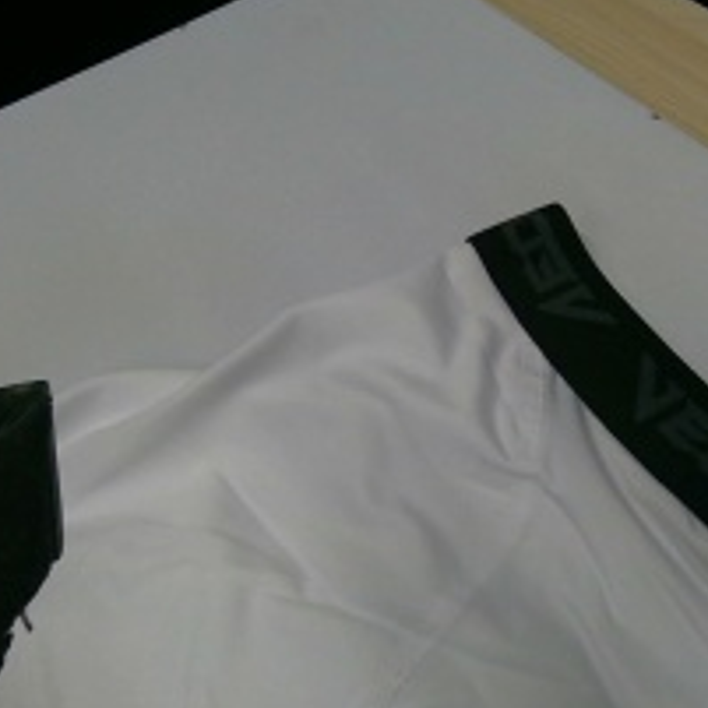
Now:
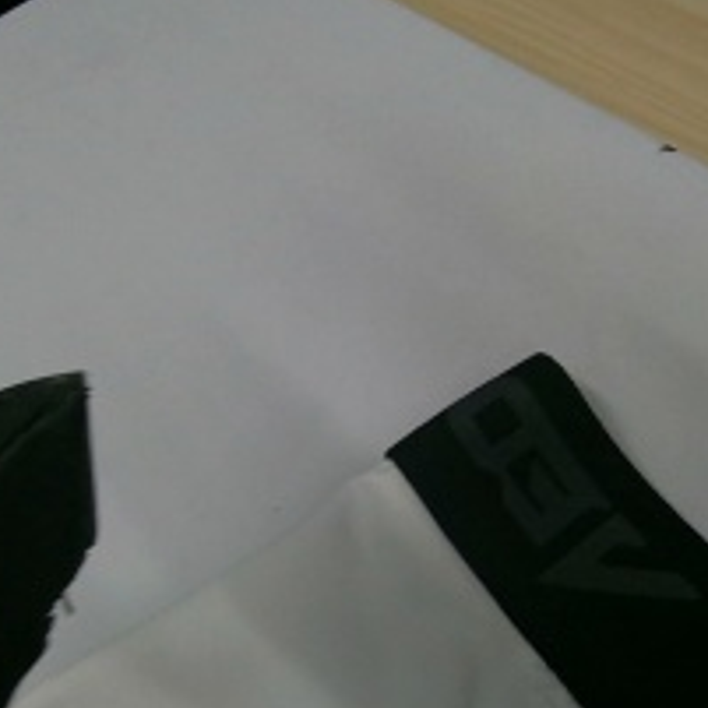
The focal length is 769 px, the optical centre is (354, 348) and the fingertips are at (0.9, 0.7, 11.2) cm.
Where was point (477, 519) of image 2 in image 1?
[508, 276]
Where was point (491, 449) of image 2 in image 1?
[521, 244]
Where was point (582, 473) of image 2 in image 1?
[568, 264]
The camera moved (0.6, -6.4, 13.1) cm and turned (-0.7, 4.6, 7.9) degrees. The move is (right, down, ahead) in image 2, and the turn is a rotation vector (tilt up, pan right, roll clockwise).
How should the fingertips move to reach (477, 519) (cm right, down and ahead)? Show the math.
In image 1: (508, 276)
Lens distortion: small
Corrected for the turn = (508, 276) rotated by (0.7, -4.6, -7.9) degrees = (433, 251)
Parallax in y = 251 − 519 = -268 px
Pixels from centre = 251 − 348 = -97 px
Depth = (focal length × move down − pixels from centre × move ahead) ÷ parallax = (769 × (-6.4) − (-97) × 13.1) ÷ (-268) = (-4921.6 − (-1270.7)) ÷ (-268) = -3650.9 ÷ (-268) = 13.6 cm
Right of the camera = (x − centre x) × depth ÷ focal length = (477 − 354) × 13.6 ÷ 769 = 2.2 cm
Down from the camera = (y − centre y) × depth ÷ focal length = (519 − 348) × 13.6 ÷ 769 = 3.0 cm
From the fingertips = (right, down, depth) − fingertips = (2.2, 3.0, 13.6) − (0.9, 0.7, 11.2) = (1.3, 2.3, 2.4) cm
Between the fingers? no
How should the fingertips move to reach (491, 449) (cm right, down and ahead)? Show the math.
In image 1: (521, 244)
Lens distortion: small
Corrected for the turn = (521, 244) rotated by (0.7, -4.6, -7.9) degrees = (442, 218)
Parallax in y = 218 − 449 = -231 px
Pixels from centre = 218 − 348 = -130 px
Depth = (focal length × move down − pixels from centre × move ahead) ÷ parallax = (769 × (-6.4) − (-130) × 13.1) ÷ (-231) = (-4921.6 − (-1703)) ÷ (-231) = -3218.6 ÷ (-231) = 13.9 cm
Right of the camera = (x − centre x) × depth ÷ focal length = (491 − 354) × 13.9 ÷ 769 = 2.5 cm
Down from the camera = (y − centre y) × depth ÷ focal length = (449 − 348) × 13.9 ÷ 769 = 1.8 cm
From the fingertips = (right, down, depth) − fingertips = (2.5, 1.8, 13.9) − (0.9, 0.7, 11.2) = (1.6, 1.1, 2.7) cm
Between the fingers? no
